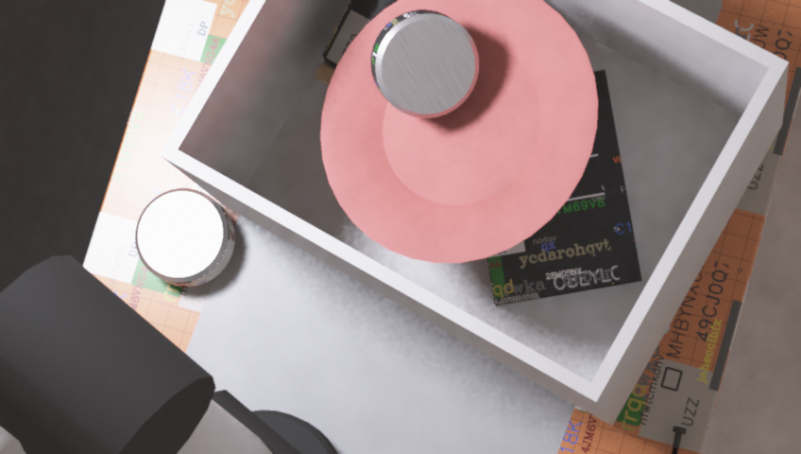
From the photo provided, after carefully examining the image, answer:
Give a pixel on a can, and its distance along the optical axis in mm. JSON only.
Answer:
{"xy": [424, 63], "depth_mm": 1701}

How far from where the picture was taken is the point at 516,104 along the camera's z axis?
5.656 feet

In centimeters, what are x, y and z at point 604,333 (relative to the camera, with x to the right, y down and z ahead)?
(17.6, 9.2, 182.7)

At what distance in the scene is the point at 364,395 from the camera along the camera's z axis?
1.853 metres

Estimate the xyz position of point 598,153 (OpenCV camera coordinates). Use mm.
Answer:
(172, -64, 1841)

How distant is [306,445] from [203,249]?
0.197m

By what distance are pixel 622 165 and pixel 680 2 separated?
0.155 meters

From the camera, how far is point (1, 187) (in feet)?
7.449

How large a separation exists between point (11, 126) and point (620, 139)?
727 mm

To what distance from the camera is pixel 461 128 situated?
1.737 m

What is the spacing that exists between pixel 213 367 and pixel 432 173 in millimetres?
292

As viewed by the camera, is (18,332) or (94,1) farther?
(94,1)

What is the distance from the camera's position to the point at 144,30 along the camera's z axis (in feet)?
8.471

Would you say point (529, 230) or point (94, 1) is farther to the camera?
point (94, 1)

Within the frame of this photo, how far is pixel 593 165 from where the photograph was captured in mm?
1840

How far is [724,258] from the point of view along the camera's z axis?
1.826m

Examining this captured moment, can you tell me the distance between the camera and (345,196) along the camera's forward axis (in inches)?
68.83
